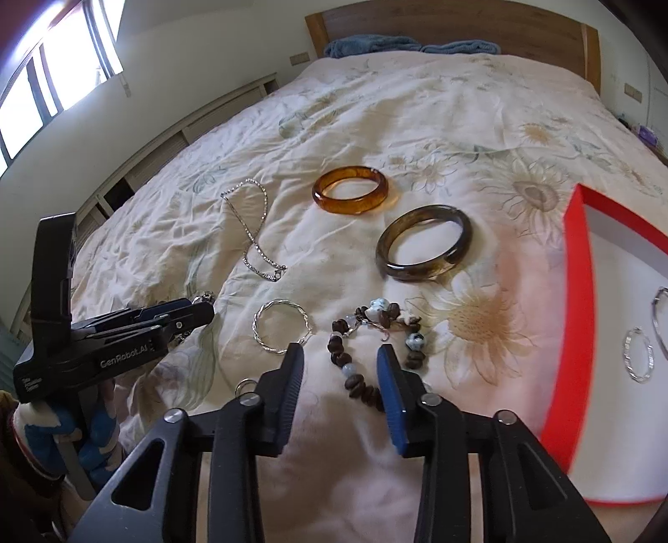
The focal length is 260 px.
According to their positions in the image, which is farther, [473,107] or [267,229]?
[473,107]

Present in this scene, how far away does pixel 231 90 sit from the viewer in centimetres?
128.6

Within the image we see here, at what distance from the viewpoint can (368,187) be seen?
244 mm

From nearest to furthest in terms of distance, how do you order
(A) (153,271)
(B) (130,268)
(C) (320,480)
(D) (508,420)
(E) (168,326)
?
1. (D) (508,420)
2. (C) (320,480)
3. (E) (168,326)
4. (A) (153,271)
5. (B) (130,268)

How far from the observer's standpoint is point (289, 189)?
26.5 cm

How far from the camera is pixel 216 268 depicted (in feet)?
0.740

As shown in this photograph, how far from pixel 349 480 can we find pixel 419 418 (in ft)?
0.238

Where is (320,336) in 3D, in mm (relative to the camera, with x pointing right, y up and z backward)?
(-13, -34, -166)

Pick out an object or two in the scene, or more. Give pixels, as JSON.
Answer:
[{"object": "brown bead bracelet", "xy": [367, 350]}, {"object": "amber bangle", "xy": [350, 195]}, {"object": "dark bangle", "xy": [424, 247]}, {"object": "twisted silver hoop", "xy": [281, 330]}, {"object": "red box", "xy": [578, 318]}]

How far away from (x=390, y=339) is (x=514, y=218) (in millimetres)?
143

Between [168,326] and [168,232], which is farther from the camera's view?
[168,232]

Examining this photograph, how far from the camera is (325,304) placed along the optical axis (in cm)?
18.0

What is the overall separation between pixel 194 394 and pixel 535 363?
0.224 meters

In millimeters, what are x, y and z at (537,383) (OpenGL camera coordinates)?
(112, -56, -106)

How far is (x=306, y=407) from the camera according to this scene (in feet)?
0.429

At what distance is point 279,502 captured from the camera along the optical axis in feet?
0.321

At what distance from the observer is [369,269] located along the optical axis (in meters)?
0.190

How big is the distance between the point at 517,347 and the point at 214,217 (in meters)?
0.308
